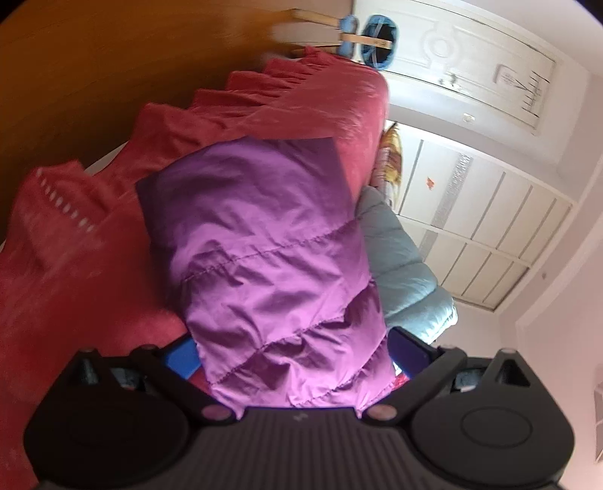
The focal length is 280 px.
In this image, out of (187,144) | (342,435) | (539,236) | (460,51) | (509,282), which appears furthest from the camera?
(509,282)

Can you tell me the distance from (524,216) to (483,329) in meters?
1.207

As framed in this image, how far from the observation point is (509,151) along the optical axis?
1671 mm

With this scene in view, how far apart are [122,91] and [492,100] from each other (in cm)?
255.1

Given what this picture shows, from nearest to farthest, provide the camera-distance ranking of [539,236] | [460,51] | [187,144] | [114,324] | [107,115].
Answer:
[114,324]
[187,144]
[107,115]
[460,51]
[539,236]

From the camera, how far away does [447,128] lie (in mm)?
1753

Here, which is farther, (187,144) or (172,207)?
(187,144)

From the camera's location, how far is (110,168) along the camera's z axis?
0.813ft

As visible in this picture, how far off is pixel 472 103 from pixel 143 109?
240.2 cm

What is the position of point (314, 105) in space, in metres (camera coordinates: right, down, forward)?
(0.023, -0.247, 0.391)

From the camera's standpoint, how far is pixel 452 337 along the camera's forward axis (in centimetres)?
232.5

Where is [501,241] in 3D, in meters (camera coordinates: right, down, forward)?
(1.829, -0.194, 2.073)

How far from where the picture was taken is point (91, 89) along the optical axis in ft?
1.035

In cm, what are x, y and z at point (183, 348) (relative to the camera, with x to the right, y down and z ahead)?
(-4.8, 3.5, 10.5)

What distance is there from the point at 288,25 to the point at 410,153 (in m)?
1.450

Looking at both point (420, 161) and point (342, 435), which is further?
point (420, 161)

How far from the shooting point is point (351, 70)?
2.151 ft

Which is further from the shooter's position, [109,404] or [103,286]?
[103,286]

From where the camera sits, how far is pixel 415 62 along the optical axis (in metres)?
1.703

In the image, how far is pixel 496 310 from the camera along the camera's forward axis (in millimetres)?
2520

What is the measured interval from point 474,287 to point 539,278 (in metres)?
0.742

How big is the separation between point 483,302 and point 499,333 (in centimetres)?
40.9

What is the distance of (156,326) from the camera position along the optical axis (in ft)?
0.455
